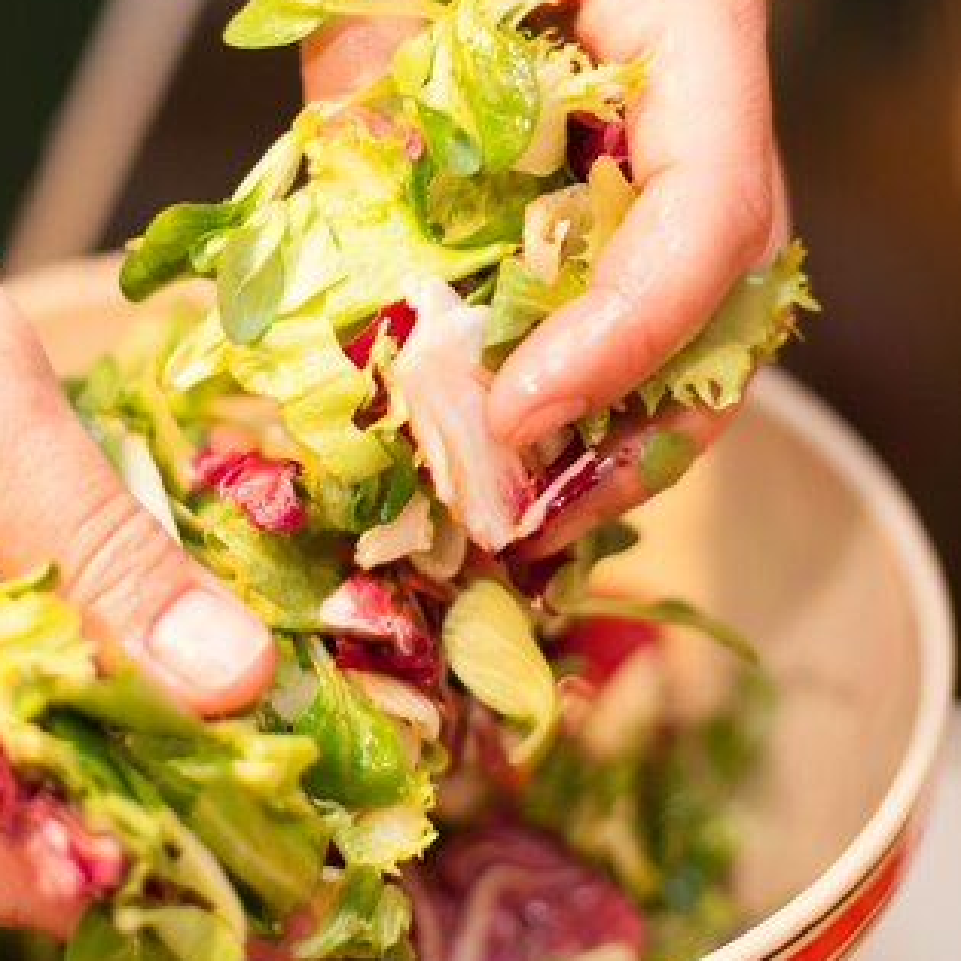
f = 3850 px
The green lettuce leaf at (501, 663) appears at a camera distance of 0.70 meters.
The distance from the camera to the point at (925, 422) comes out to 0.97 meters.
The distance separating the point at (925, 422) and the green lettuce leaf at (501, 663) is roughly 0.29 meters.
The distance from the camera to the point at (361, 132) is 0.71 meters.
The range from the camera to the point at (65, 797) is 0.65 meters.
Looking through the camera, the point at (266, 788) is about 0.65 meters away.
